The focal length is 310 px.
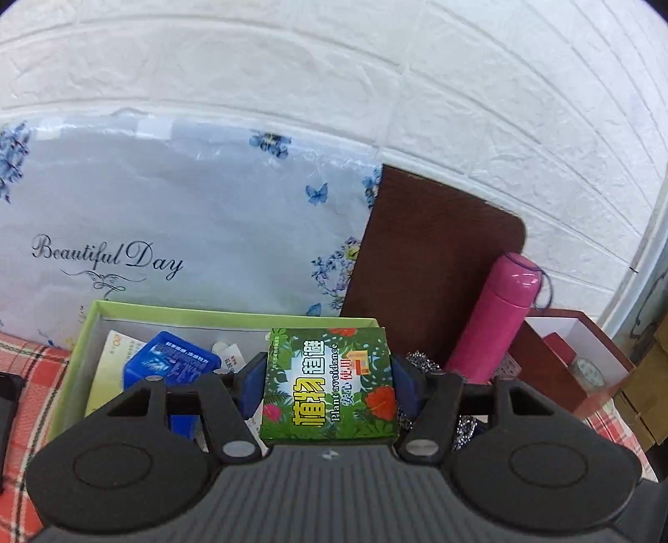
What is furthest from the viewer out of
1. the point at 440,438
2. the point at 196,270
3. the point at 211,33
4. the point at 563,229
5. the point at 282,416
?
the point at 563,229

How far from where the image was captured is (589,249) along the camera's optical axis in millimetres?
395

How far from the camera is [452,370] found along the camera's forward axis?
0.35 m

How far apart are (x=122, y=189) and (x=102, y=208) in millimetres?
26

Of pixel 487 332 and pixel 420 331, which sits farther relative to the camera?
pixel 420 331

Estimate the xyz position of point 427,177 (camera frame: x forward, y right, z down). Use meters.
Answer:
(0.274, 0.093, -0.100)

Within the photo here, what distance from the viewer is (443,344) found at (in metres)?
0.38

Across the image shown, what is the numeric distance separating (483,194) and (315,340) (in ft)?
0.85

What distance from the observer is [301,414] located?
0.12 meters

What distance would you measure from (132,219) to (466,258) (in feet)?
1.07

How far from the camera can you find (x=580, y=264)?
0.41m

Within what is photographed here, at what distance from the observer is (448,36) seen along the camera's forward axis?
0.652ft

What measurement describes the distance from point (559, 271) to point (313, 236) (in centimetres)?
41.1

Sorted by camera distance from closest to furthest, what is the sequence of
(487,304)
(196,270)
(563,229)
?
(196,270)
(487,304)
(563,229)

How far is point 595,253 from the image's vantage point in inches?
15.93

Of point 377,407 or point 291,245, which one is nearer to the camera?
point 377,407

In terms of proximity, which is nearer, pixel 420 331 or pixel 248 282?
pixel 248 282

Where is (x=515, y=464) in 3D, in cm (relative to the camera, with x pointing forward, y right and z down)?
(4.8, 3.9, 3.8)

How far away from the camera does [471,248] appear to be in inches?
12.09

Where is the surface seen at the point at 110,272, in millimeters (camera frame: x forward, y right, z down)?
(234, -201, -10)

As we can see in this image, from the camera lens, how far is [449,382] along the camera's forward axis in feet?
0.31

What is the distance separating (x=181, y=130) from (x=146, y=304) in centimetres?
16.3
